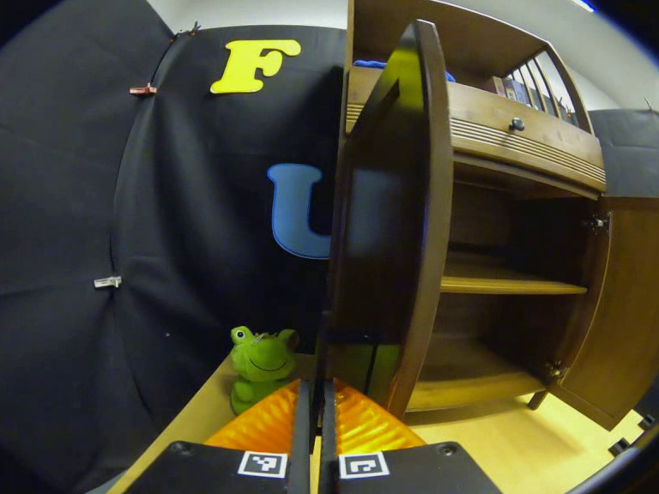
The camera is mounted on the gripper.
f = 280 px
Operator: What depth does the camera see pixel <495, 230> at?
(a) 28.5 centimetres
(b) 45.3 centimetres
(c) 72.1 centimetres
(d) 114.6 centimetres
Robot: c
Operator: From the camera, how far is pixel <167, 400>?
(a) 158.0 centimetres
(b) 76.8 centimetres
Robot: b
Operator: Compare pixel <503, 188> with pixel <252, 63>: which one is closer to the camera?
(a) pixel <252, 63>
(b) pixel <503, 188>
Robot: b
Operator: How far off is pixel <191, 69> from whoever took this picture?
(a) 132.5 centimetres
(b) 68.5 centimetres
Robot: b
